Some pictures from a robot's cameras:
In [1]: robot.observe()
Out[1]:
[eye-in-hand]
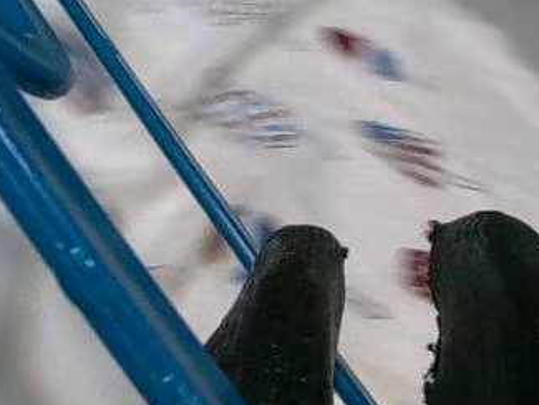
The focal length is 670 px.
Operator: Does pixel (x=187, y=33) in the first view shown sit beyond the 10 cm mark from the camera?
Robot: Yes
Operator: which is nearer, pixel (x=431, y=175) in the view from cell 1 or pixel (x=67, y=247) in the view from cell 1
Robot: pixel (x=67, y=247) in the view from cell 1
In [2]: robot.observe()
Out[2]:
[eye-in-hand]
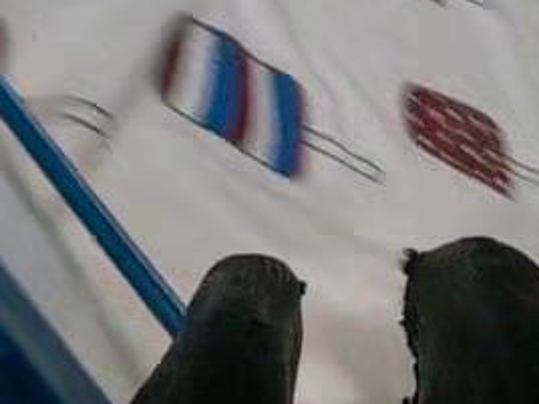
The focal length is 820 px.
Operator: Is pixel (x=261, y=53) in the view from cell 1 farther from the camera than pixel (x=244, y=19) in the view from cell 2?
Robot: Yes
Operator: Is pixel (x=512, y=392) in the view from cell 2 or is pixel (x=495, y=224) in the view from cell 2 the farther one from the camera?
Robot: pixel (x=495, y=224) in the view from cell 2
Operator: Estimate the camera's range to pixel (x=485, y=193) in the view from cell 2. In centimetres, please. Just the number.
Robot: 28.3
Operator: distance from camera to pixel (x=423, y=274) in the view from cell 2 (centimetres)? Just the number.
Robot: 10.0
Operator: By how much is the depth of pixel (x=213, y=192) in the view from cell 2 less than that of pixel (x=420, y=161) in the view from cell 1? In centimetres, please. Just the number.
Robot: 15.8
